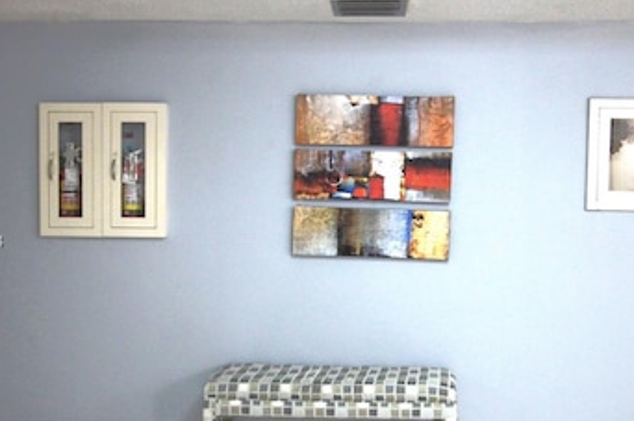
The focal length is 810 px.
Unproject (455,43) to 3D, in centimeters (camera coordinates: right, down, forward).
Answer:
(84, -101, 490)

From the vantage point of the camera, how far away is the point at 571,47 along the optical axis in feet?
15.9

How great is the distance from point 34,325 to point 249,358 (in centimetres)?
139

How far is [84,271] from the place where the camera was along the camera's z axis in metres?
5.16

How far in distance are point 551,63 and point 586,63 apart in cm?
21

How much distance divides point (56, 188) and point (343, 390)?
87.0 inches

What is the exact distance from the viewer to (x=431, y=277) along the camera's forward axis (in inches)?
193

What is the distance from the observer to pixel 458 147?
4.90m

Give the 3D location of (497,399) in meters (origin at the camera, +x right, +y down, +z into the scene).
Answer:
(1.11, 1.16, 4.87)

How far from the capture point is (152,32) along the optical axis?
16.8 ft

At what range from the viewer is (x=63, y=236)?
5.15 metres

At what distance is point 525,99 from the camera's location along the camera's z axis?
4858 mm

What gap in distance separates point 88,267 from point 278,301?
1223 mm

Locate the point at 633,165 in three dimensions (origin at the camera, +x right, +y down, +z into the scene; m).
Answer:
(1.89, -0.27, 4.77)

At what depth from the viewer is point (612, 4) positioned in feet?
14.3

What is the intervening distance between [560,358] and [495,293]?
1.82ft

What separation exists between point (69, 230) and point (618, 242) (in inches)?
133

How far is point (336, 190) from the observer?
4.94 m
